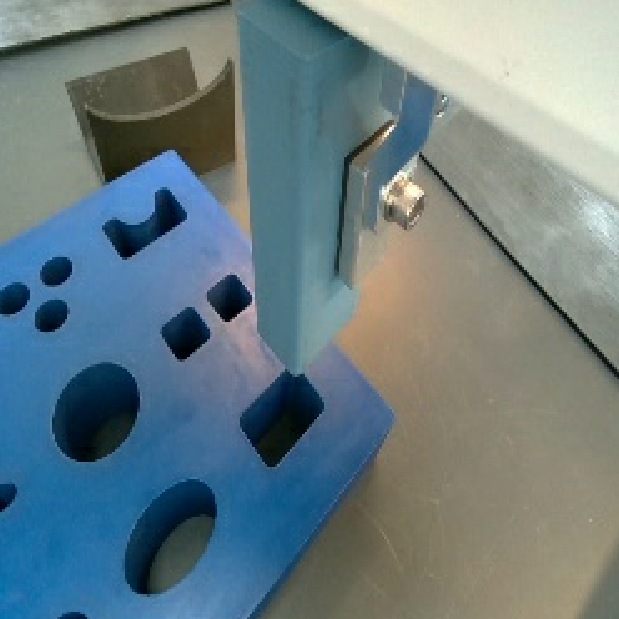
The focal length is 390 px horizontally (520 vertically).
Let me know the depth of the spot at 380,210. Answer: 12.1 cm
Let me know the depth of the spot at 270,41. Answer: 9.4 cm
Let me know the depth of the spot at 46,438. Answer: 19.5 cm
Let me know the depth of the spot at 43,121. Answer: 37.9 cm
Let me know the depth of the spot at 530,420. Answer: 29.2 cm
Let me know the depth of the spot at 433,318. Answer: 32.5 cm
